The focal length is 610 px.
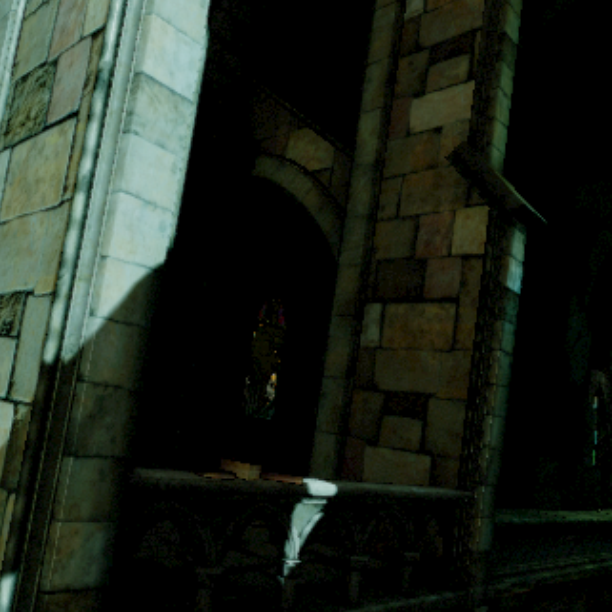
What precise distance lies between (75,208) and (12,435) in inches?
63.1

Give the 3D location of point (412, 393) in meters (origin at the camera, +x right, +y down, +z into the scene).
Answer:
(1.43, 1.25, 8.71)

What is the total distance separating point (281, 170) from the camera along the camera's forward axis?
11.5m

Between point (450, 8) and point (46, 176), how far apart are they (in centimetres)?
766

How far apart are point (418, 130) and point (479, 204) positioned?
1731 mm

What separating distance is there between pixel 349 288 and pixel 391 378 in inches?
63.6

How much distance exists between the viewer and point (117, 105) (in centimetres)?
408

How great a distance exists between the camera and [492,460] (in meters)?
8.12

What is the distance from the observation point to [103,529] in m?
3.76

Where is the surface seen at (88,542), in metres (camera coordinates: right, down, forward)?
(-1.40, 1.52, 3.67)

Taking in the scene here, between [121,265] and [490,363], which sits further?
[490,363]

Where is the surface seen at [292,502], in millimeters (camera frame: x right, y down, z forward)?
(-145, 1798, 5470)

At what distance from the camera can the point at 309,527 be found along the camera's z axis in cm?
566

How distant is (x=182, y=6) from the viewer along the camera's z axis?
14.3ft

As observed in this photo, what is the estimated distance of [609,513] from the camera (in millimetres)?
13842

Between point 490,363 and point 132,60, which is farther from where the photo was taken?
point 490,363

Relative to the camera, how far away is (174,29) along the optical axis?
4.30m

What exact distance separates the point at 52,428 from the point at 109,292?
94cm

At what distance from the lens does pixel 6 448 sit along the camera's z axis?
3.92 metres

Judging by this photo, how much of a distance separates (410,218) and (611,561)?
28.1 feet
